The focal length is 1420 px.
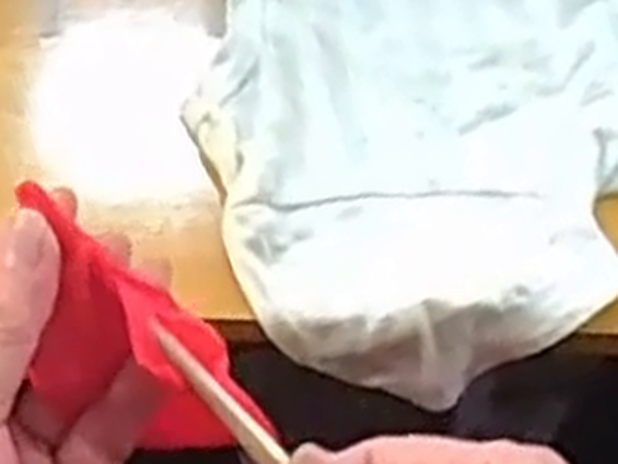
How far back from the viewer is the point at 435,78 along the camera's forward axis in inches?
19.36

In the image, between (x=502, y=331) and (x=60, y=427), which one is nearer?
(x=60, y=427)

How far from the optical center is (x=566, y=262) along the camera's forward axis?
0.451 metres

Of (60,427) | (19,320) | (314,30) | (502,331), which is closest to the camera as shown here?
(19,320)

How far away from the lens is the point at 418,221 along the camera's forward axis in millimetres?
462

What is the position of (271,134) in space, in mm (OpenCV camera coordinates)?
(-12, -32, 470)

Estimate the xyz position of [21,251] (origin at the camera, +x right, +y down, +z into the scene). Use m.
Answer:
(-0.072, 0.005, 0.353)

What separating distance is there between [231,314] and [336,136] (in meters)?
0.074

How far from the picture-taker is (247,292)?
1.451ft

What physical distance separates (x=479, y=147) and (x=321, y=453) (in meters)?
0.149

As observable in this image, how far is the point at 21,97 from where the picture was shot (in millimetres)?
486

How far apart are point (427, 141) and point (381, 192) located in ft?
0.082

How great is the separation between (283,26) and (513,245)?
0.369 ft

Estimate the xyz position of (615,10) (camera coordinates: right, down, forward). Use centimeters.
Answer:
(10.5, -7.7, 51.5)

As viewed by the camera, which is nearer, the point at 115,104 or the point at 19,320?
the point at 19,320

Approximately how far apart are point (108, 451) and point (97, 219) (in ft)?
0.324

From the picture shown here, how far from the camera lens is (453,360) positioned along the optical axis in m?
0.447

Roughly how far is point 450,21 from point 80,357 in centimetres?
20.4

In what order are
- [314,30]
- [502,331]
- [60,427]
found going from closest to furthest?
1. [60,427]
2. [502,331]
3. [314,30]

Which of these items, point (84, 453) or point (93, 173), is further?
point (93, 173)

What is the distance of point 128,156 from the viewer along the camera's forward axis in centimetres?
47.2

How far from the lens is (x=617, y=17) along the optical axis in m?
0.513

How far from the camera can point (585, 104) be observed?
49.0 cm
